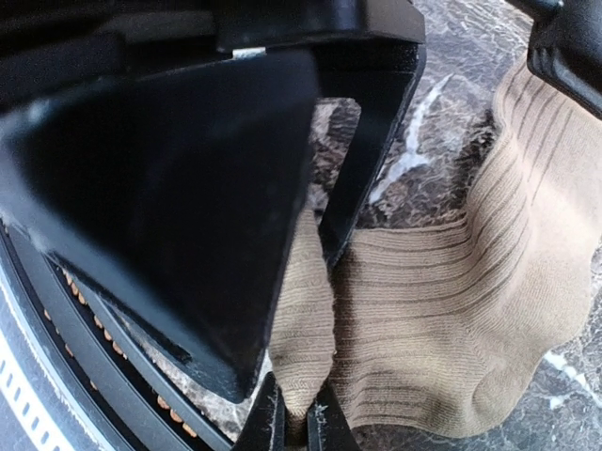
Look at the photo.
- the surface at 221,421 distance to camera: 11 cm.
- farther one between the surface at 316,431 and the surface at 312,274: The surface at 312,274.
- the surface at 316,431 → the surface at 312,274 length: 4 cm.
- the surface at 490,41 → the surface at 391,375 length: 15 cm.
